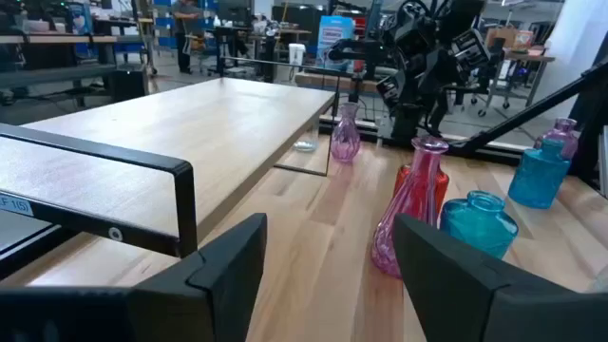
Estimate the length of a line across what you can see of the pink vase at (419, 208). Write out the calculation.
Actual span ≈ 4.5 cm
Edges: (393, 198), (437, 216)
Span in pixels = √((437 - 393)² + (216 - 198)²) = 48 px
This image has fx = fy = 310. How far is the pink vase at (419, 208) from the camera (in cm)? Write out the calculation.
Depth = focal length · actual span / span in pixels = 310 · 4.5 / 48 = 29.1 cm
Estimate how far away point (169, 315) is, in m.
0.04
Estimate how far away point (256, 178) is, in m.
0.21
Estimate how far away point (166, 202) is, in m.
0.16
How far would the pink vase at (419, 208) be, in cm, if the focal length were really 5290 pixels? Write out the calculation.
Depth = focal length · actual span / span in pixels = 5290 · 4.5 / 48 = 495.9 cm
